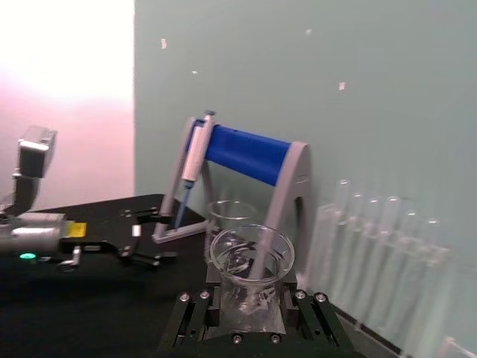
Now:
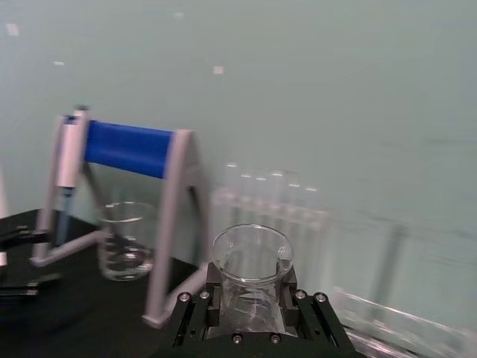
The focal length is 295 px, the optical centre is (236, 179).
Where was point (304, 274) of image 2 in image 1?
[411, 312]
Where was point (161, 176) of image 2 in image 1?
[273, 183]
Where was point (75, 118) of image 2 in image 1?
[203, 122]
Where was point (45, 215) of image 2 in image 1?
[169, 201]
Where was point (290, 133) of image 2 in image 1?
[413, 157]
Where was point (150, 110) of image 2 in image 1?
[267, 119]
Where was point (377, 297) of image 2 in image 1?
out of view
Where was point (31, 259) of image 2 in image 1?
[153, 235]
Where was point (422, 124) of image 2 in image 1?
out of view
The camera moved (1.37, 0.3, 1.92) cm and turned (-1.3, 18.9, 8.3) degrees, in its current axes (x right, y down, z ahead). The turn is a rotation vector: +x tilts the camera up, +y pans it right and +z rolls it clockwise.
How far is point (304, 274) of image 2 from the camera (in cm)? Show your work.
Same point in image 1: (411, 312)
Lens distortion: small
Corrected for the turn = (411, 312) rotated by (1.3, -18.9, -8.3) degrees = (311, 271)
Disparity in x = 311 − 304 = 7 px, too small to triangulate
Estimated depth ≈ 44.8 cm
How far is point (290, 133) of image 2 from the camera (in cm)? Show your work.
Same point in image 1: (413, 157)
Lens distortion: small
Corrected for the turn = (413, 157) rotated by (1.3, -18.9, -8.3) degrees = (295, 138)
Disparity in x = 295 − 290 = 5 px, too small to triangulate
Estimated depth ≈ 41.6 cm
